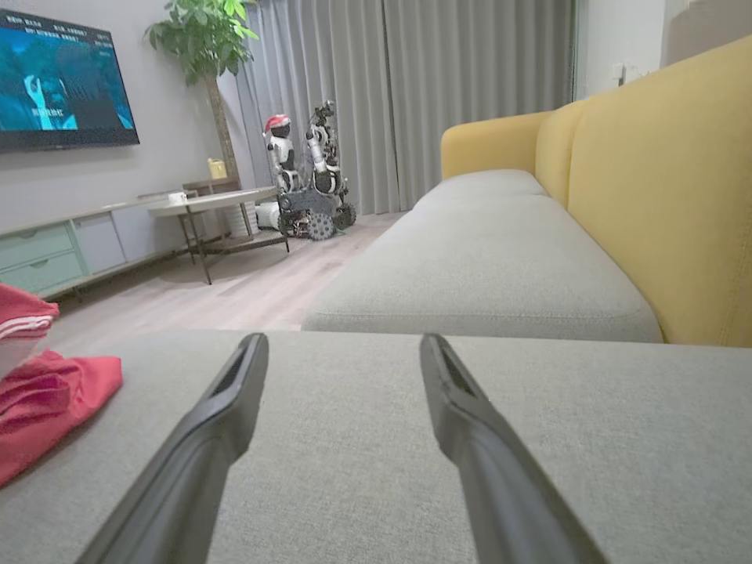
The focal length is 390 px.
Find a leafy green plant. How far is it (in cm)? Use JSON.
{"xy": [200, 34], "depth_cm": 287.1}
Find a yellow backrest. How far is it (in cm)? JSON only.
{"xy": [705, 186], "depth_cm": 46.0}
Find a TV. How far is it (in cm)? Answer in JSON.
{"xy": [12, 71], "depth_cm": 197.2}
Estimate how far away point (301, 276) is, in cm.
211.2
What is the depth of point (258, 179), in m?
4.095
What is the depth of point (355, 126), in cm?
356.3
